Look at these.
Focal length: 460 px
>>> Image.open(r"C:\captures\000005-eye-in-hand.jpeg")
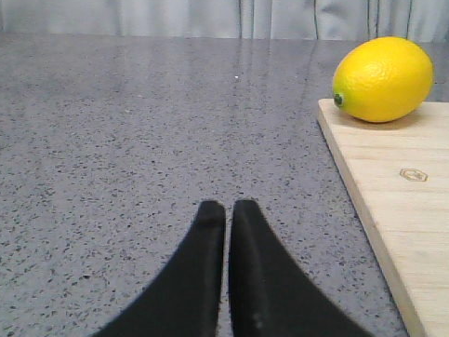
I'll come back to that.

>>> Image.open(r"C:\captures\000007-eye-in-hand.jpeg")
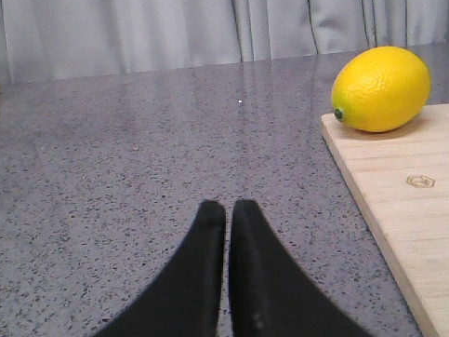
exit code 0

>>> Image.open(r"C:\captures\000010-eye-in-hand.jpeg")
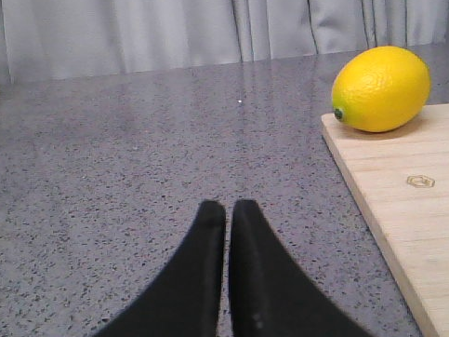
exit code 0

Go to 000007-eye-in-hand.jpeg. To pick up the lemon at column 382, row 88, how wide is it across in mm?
76 mm.
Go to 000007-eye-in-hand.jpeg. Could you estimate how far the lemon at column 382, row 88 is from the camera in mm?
350 mm.
